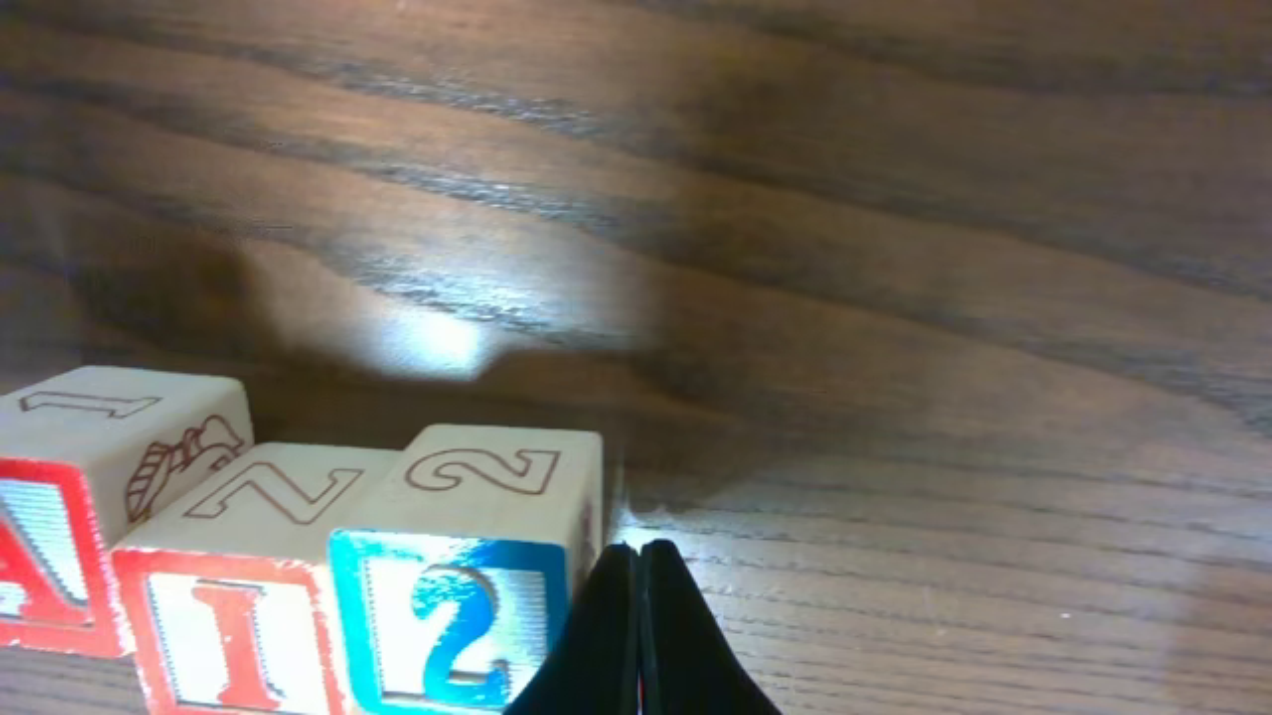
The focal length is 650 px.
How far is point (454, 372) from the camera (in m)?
0.103
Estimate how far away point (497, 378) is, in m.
0.102
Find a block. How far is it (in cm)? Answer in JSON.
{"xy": [466, 545], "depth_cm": 7.6}
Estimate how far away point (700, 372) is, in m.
0.099
